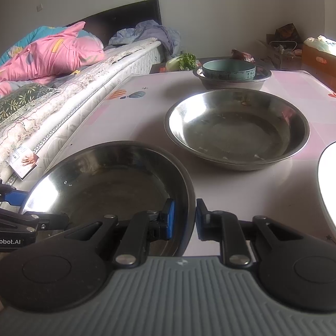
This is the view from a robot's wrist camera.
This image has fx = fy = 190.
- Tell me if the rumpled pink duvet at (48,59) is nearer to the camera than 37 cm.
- No.
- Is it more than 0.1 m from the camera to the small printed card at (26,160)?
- Yes.
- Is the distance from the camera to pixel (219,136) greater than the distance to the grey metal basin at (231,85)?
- No.
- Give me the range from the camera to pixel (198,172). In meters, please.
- 0.221 m.
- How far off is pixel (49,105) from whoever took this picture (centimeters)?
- 38.2 cm.
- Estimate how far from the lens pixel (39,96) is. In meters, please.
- 0.415 m.
